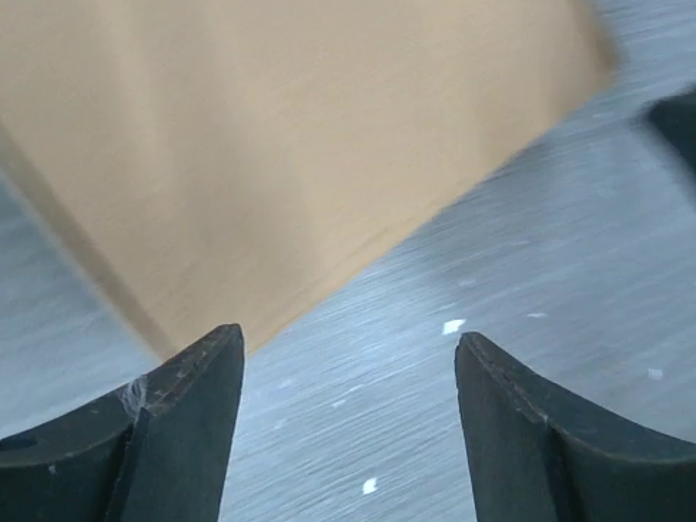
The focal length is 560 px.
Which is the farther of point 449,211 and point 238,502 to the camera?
point 449,211

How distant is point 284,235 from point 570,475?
170 mm

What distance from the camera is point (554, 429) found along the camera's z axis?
3.19 inches

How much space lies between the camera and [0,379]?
25.0 cm

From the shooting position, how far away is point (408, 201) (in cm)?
24.7

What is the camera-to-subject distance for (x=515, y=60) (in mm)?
261

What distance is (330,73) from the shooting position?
0.228 m

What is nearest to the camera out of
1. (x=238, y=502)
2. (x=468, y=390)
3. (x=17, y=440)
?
(x=17, y=440)

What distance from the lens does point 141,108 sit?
0.203 meters

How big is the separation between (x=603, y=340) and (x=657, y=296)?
2.27 inches

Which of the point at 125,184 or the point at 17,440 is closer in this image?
the point at 17,440

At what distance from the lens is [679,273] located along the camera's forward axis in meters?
0.405

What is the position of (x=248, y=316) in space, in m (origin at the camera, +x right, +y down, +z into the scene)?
(-0.039, 0.022, 0.225)

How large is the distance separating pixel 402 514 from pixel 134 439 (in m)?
0.295

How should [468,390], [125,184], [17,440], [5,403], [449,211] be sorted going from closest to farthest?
1. [17,440]
2. [468,390]
3. [125,184]
4. [5,403]
5. [449,211]

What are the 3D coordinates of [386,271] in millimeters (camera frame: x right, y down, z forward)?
(22, 6, 316)

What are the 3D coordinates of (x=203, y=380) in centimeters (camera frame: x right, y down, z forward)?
(-2.9, 2.4, 11.2)

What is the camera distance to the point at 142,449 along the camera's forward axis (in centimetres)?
8.0

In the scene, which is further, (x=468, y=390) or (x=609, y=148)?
(x=609, y=148)

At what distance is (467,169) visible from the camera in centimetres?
25.7

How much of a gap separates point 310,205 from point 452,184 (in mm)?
68

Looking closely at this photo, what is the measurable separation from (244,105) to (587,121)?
0.792 ft

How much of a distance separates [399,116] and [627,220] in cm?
22.1
